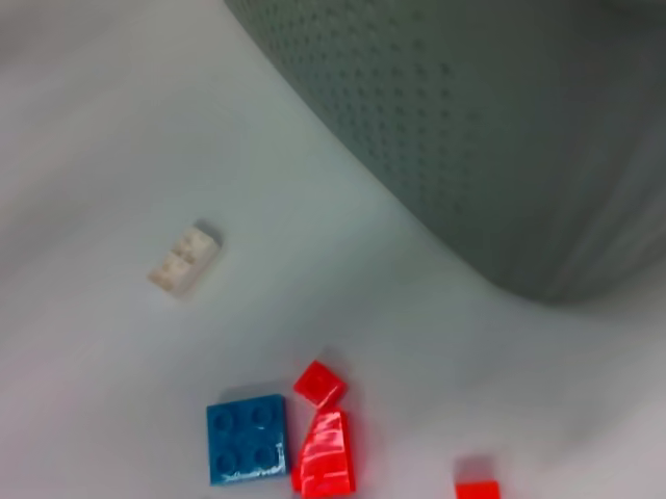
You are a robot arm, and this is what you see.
Can you measure the spot at pixel (617, 381) to the spot at pixel (92, 470)?
Options: 21.5 centimetres | 30.1 centimetres
21.5 centimetres
Estimate depth: the spot at pixel (92, 470).
Options: 26.4 centimetres | 13.5 centimetres | 51.3 centimetres | 7.0 centimetres
26.4 centimetres
Do you think the spot at pixel (376, 164) or the spot at pixel (85, 236) is closer to the camera?
Options: the spot at pixel (376, 164) | the spot at pixel (85, 236)
the spot at pixel (376, 164)
Depth of the spot at pixel (617, 381) from the viewer?
Options: 43.8 centimetres | 24.7 centimetres
24.7 centimetres
